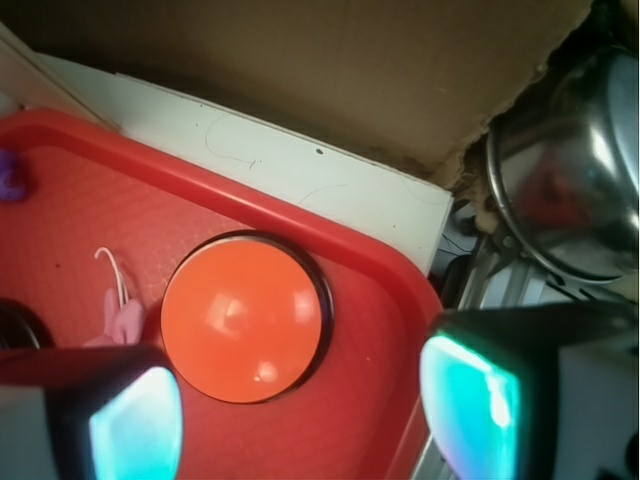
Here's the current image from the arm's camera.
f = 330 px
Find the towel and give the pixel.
not visible
Distance of the metal pot from the lens? In cm, please. A rough figure will do. Number only.
14
depth of the orange button
In cm, please. A rough figure will do. Number only.
15
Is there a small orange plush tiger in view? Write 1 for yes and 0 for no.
0
